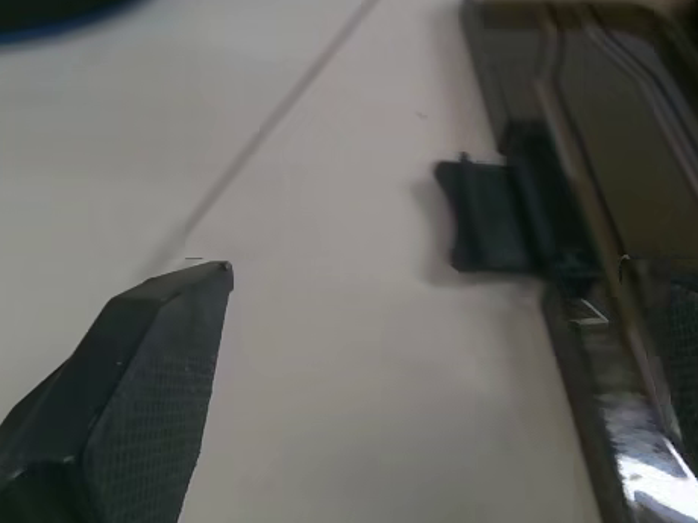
nearer the camera? the spot at pixel column 102, row 385 or the spot at pixel column 364, row 62
=> spot at pixel column 102, row 385
distance from camera to the spot at pixel column 166, row 329 (millimeters)? Roughly is fine.
=> 75
Now find how far the spot at pixel column 364, row 62 is from the spot at pixel column 622, row 29. [millimeters] Roughly is fine.
=> 88
From where this photo was taken, how far away is the spot at pixel column 540, row 249 (millimeters)? Roughly is fine.
=> 140
how much farther is the spot at pixel column 622, row 29 compared to the spot at pixel column 492, row 158
[millimeters] Roughly is fine.
=> 28
